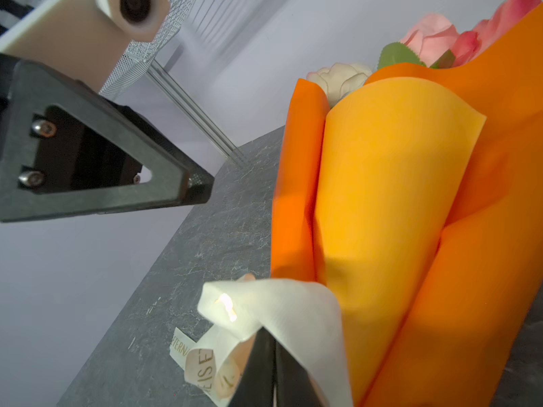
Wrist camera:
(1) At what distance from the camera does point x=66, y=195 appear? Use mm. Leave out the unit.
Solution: 101
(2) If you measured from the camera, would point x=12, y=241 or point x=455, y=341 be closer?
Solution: point x=455, y=341
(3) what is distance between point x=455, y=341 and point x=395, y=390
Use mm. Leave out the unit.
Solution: 28
